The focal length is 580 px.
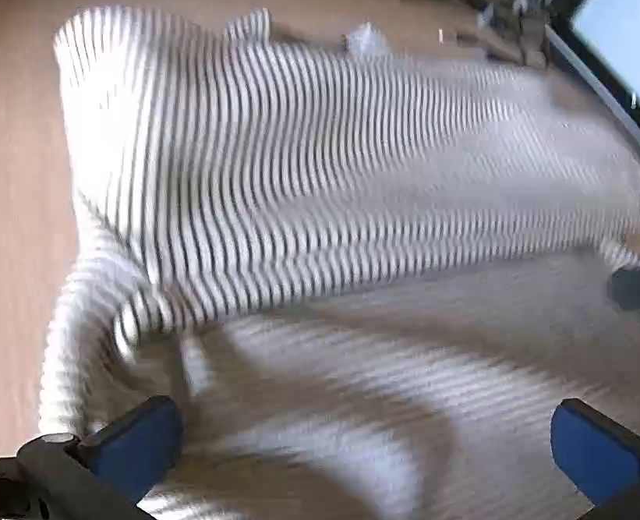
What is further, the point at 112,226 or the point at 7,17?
the point at 7,17

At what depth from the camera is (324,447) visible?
164mm

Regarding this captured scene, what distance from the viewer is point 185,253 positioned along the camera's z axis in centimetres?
17.8

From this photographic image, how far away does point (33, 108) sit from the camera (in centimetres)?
22.2

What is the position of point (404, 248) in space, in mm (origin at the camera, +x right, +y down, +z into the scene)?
(30, -4, 212)

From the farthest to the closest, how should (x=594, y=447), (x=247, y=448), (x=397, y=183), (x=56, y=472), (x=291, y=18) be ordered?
(x=291, y=18)
(x=397, y=183)
(x=247, y=448)
(x=594, y=447)
(x=56, y=472)

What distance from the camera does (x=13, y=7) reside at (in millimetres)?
260

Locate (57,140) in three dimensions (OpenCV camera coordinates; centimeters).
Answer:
(-10.6, -4.8, 21.6)

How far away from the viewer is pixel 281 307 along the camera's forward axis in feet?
0.617

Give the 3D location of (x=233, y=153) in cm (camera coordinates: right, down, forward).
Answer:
(-3.0, -3.7, 20.1)

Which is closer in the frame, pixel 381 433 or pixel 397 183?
pixel 381 433

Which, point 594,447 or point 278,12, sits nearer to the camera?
point 594,447

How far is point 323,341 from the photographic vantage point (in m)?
0.184

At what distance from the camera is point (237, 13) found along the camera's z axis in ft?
1.073

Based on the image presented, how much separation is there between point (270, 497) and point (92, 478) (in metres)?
0.077

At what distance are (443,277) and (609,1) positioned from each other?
0.371 meters

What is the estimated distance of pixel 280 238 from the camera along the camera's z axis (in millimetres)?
193

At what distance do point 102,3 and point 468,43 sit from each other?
27.4 cm

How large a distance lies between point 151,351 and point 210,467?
0.124ft

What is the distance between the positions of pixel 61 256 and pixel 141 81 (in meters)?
0.065

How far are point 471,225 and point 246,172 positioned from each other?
92 mm

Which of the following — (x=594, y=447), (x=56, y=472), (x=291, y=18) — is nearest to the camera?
(x=56, y=472)

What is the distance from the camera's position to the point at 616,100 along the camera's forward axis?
426mm
